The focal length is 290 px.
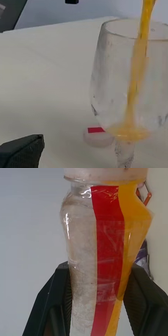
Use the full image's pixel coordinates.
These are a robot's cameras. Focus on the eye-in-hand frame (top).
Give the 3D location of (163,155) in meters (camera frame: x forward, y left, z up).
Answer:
(0.340, -0.097, -0.087)

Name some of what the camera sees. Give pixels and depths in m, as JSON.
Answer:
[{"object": "drink", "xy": [139, 57], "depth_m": 0.202}]

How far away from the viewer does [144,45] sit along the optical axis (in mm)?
200

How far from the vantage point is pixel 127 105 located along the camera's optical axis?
21.7 centimetres

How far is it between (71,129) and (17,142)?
0.984 feet

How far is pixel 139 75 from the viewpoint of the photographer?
20.7 cm

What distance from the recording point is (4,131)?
38.3cm

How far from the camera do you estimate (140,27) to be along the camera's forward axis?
0.718 ft

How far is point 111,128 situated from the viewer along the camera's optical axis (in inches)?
9.00

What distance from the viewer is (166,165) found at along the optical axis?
32.2 centimetres

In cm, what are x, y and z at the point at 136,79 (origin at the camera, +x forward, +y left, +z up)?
(20.8, -3.8, 0.3)

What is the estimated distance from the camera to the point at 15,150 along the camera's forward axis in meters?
0.081
